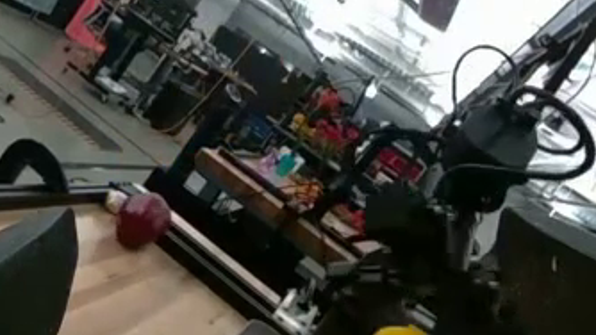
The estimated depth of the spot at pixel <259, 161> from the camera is 2.35m.
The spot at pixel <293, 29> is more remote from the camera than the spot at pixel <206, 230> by 3.71m.
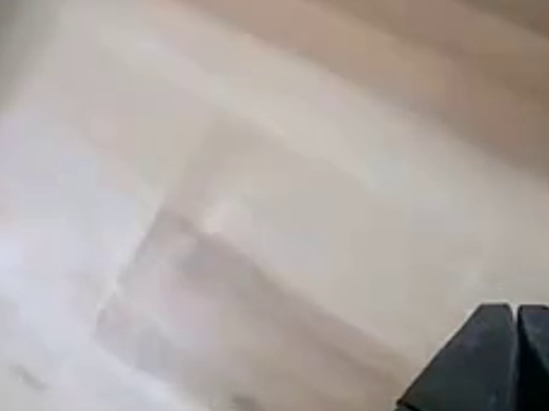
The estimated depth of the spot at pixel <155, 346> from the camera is 0.13m.
